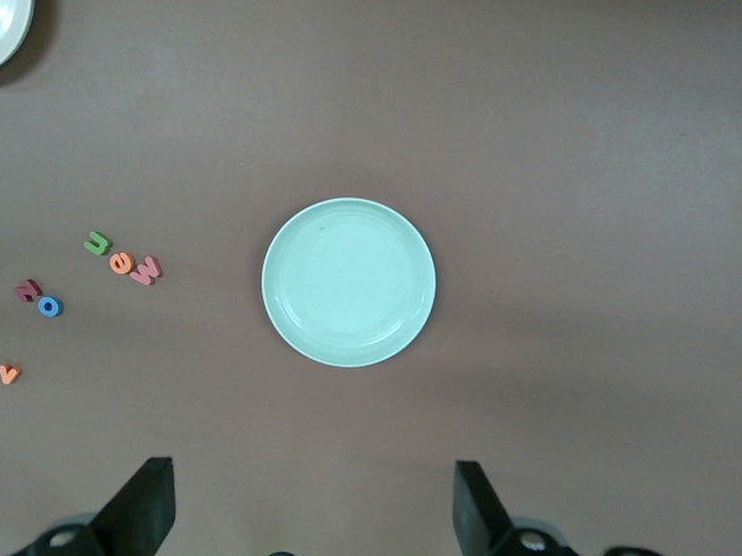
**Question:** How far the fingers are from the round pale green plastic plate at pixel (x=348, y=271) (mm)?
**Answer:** approx. 410 mm

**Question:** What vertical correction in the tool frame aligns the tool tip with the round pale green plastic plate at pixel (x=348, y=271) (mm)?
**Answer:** up 44 mm

